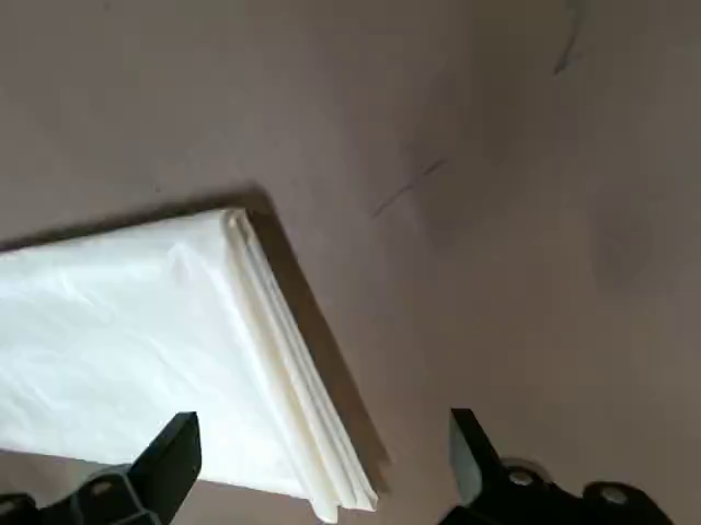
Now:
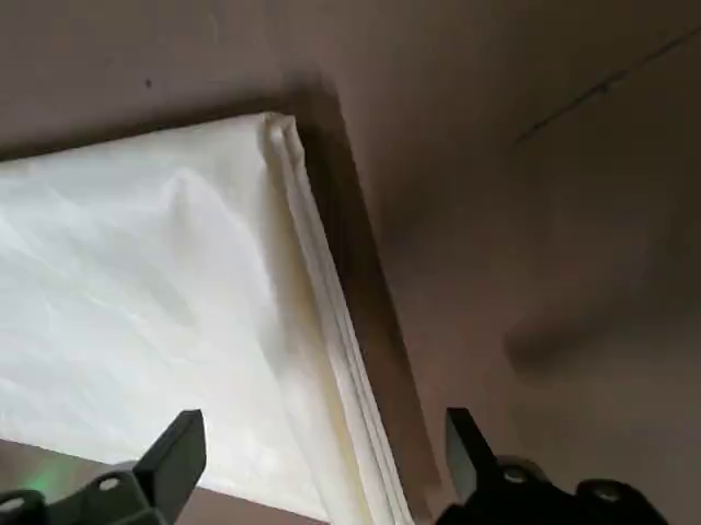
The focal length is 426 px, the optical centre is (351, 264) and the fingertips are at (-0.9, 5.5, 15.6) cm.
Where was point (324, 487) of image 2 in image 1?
[300, 470]
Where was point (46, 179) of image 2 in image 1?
[93, 251]
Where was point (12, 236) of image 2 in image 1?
[69, 288]
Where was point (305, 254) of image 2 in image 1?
[258, 291]
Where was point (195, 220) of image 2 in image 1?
[190, 272]
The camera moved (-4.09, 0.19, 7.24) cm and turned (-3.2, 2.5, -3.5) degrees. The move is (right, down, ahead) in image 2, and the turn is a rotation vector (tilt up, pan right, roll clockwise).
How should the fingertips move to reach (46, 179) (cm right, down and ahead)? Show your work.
In image 1: (93, 251)
Lens distortion: small
Without the rotation = (93, 251) rotated by (3.2, -2.5, 3.5) degrees = (68, 210)
Shift in y = 210 − 179 = 31 px
Pixels from centre = 210 − 264 = -54 px
Depth = (focal length × move down − pixels from centre × move ahead) ÷ shift = (426 × 0.19 − (-54) × 7.24) ÷ 31 = (80.94 − (-390.96)) ÷ 31 = 471.9 ÷ 31 = 15.2 cm
Right of the camera = (x − centre x) × depth ÷ focal length = (46 − 351) × 15.2 ÷ 426 = -10.9 cm
Down from the camera = (y − centre y) × depth ÷ focal length = (179 − 264) × 15.2 ÷ 426 = -3.0 cm
From the fingertips = (right, down, depth) − fingertips = (-10.9, -3.0, 15.2) − (-0.9, 5.5, 15.6) = (-10.0, -8.5, -0.4) cm
Between the fingers? no
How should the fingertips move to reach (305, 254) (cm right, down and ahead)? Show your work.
In image 1: (258, 291)
Lens distortion: small
Without the rotation = (258, 291) rotated by (3.2, -2.5, 3.5) degrees = (238, 261)
Shift in x = 238 − 305 = -67 px
Pixels from centre = 238 − 351 = -113 px
Depth = (focal length × move right − pixels from centre × move ahead) ÷ shift = (426 × (-4.09) − (-113) × 7.24) ÷ (-67) = (-1742.34 − (-818.12)) ÷ (-67) = -924.22 ÷ (-67) = 13.8 cm
Right of the camera = (x − centre x) × depth ÷ focal length = (305 − 351) × 13.8 ÷ 426 = -1.5 cm
Down from the camera = (y − centre y) × depth ÷ focal length = (254 − 264) × 13.8 ÷ 426 = -0.3 cm
From the fingertips = (right, down, depth) − fingertips = (-1.5, -0.3, 13.8) − (-0.9, 5.5, 15.6) = (-0.6, -5.8, -1.8) cm
Between the fingers? no
